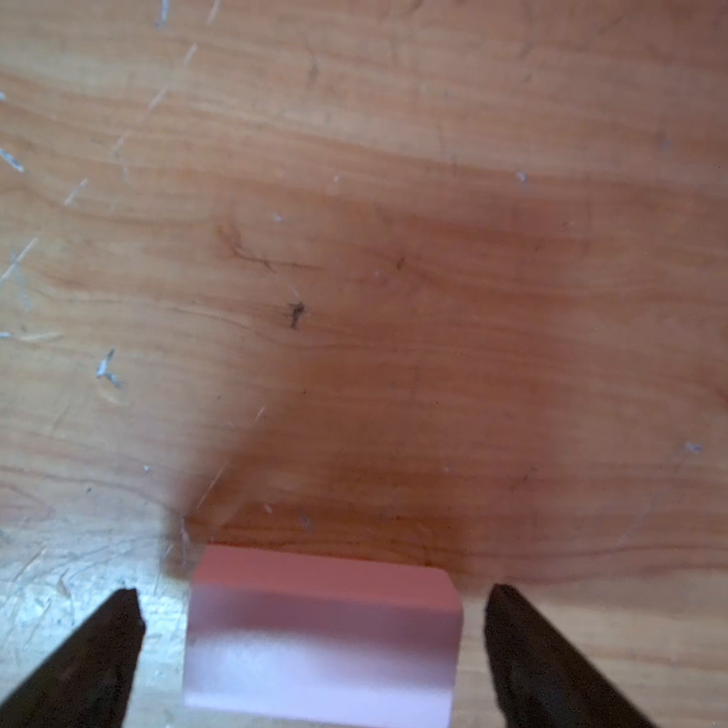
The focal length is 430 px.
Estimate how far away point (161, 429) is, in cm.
10.5
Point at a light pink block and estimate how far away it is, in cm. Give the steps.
Location: (320, 648)
Edge pixels: (187, 624), (458, 654)
Size in pixels = √((458 - 187)² + (654 - 624)²) = 273 px
Physical size ≈ 5.5 cm
Depth = focal length × physical size / size in pixels = 430 × 5.5 / 273 = 8.7 cm
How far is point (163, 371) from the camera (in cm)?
10.3
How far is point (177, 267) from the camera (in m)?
0.101
